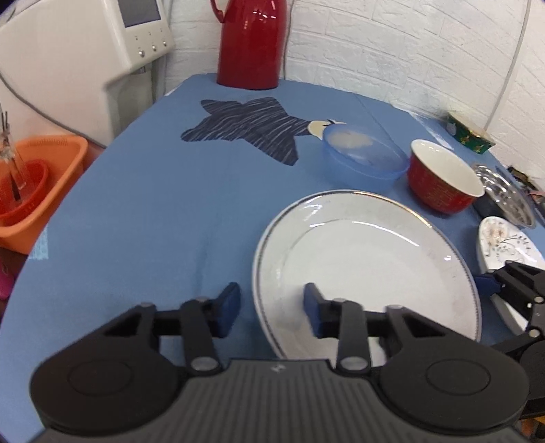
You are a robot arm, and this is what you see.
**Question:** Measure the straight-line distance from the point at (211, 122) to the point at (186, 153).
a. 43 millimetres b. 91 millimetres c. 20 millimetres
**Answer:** b

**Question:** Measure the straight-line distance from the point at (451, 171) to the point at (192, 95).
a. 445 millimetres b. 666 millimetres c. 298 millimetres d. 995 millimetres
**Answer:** a

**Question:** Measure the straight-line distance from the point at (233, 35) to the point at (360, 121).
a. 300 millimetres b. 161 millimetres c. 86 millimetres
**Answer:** a

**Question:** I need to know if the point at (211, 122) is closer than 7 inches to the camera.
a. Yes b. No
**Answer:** b

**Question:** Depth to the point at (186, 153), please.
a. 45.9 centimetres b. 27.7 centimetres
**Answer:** b

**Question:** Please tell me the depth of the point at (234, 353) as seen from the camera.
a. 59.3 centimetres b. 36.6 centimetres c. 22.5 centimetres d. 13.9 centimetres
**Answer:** d

